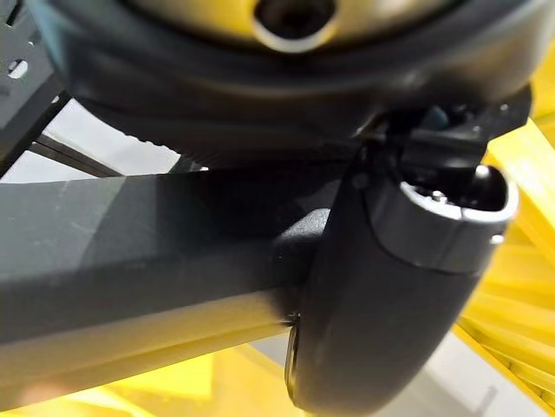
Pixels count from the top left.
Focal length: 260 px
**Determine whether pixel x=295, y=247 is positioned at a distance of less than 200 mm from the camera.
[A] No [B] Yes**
[B] Yes

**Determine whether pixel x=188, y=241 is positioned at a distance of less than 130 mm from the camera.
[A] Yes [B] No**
[A] Yes

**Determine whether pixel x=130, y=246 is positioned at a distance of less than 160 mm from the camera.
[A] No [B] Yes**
[B] Yes

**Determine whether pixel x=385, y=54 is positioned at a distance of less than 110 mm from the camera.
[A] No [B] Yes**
[B] Yes

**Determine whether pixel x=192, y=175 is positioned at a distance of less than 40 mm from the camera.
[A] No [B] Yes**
[A] No

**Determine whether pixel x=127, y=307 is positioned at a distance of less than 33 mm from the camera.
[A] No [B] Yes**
[A] No

